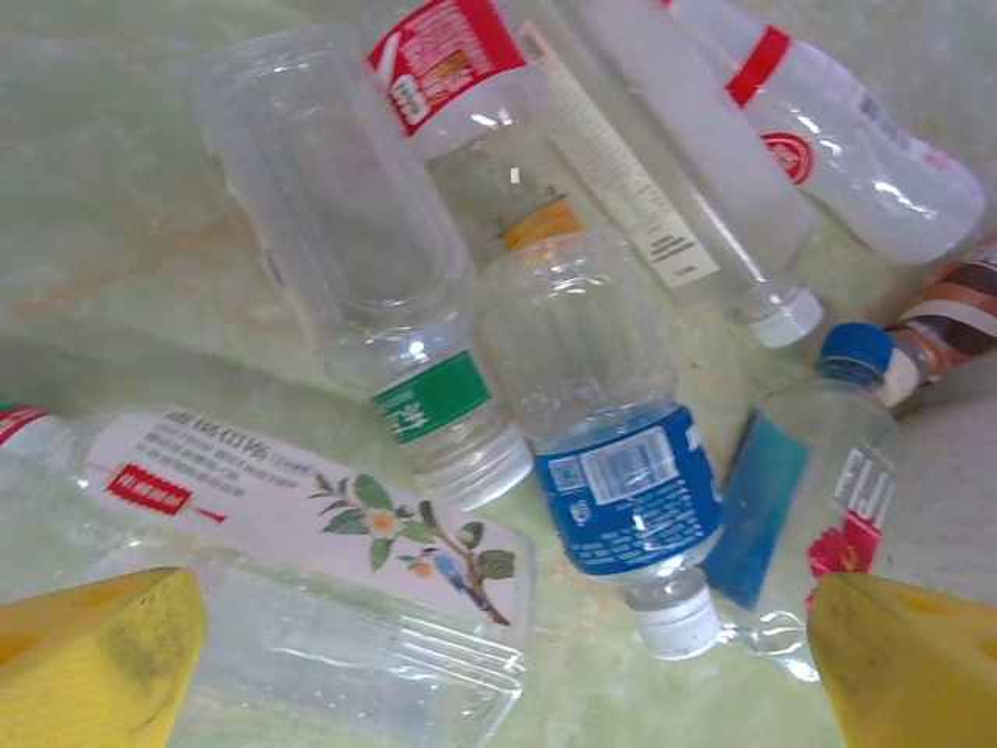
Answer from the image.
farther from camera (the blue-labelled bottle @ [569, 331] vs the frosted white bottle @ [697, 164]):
the frosted white bottle
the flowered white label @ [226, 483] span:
5 inches
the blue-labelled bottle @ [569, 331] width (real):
2 inches
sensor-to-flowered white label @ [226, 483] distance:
7 inches
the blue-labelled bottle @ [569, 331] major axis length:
6 inches
